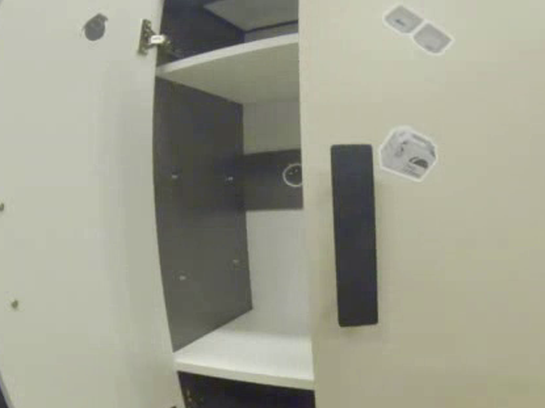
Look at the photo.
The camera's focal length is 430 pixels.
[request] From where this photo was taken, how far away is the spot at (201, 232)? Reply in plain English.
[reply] It's roughly 63 centimeters from the lens.
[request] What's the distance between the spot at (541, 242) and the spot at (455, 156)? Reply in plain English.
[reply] Looks like 12 centimeters.
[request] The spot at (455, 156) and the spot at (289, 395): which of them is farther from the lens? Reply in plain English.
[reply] the spot at (289, 395)
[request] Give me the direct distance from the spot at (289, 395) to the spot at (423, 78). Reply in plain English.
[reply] My estimate is 67 centimeters.
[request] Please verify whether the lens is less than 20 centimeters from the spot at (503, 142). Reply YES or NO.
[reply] NO
